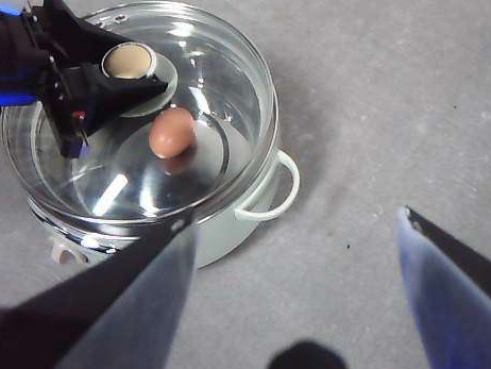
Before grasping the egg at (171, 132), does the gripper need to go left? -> Yep.
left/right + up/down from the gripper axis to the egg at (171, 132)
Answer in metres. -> 0.13 m left and 0.11 m down.
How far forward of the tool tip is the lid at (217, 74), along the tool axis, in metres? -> 0.38 m.
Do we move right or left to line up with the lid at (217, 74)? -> Left.
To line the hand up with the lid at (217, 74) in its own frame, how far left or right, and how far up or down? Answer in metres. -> 0.09 m left and 0.06 m down.
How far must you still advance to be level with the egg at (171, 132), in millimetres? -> 335 mm.
